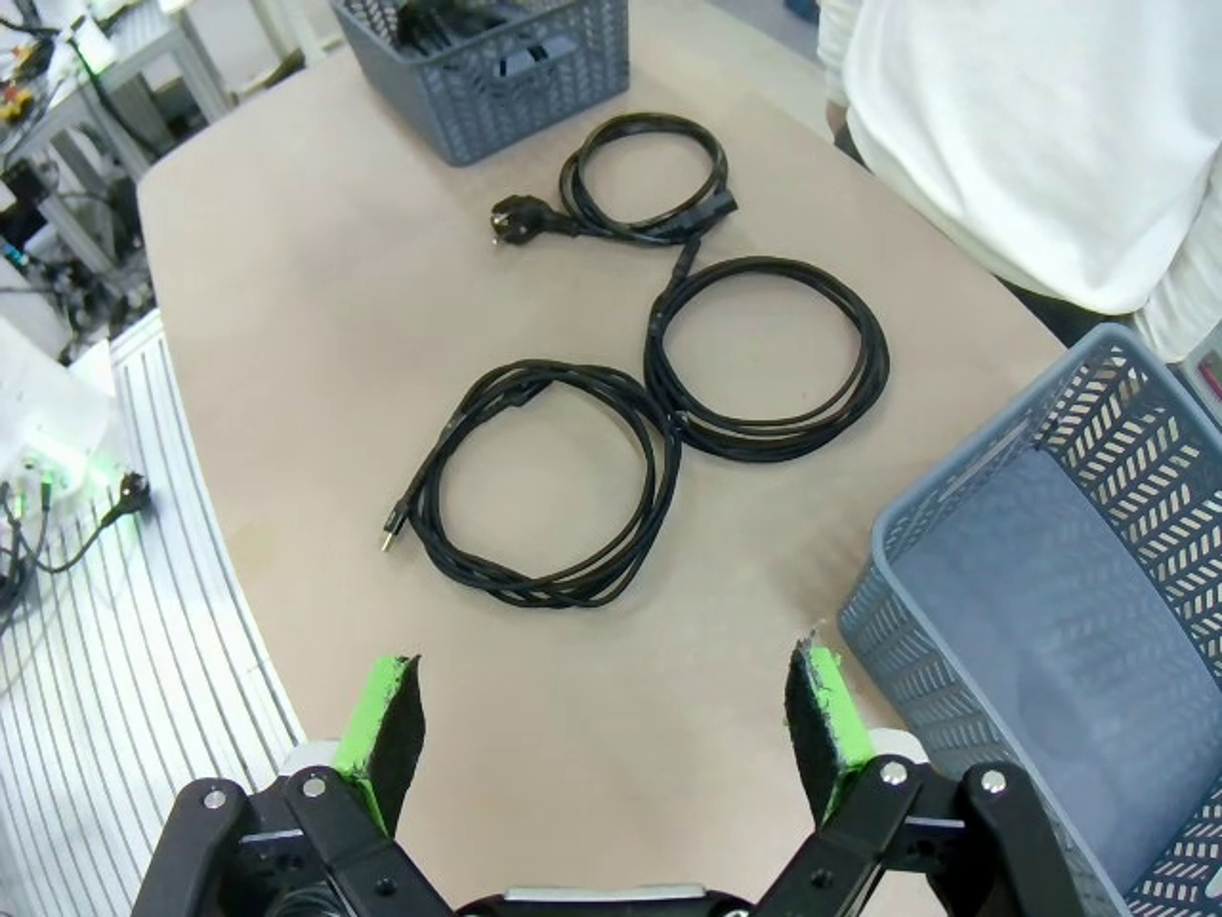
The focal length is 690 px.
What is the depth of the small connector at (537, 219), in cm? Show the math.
Real span ≈ 6.3 cm
Endpoints: (491, 219), (571, 219)
Span in the image = 571 - 491 = 80 px
Depth = focal length * real span / span in the image = 690 * 6.3 / 80 = 54.3 cm
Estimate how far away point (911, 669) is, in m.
0.301
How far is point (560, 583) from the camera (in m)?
0.398
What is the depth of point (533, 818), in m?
0.355
